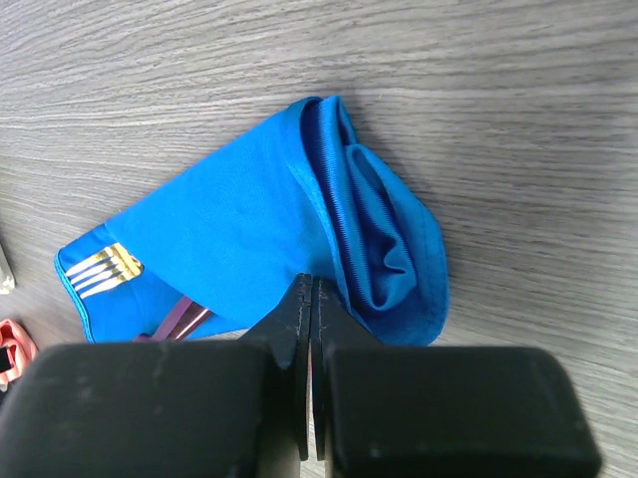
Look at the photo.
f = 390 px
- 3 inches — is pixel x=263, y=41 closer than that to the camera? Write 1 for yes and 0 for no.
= 0
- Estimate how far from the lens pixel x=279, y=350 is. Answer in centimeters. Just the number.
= 7.8
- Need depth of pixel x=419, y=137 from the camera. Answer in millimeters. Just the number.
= 125
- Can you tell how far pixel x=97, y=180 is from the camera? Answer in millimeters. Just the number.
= 253
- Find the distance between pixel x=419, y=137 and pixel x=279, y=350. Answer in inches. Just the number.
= 3.3
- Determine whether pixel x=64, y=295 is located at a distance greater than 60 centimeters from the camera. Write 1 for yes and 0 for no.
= 0
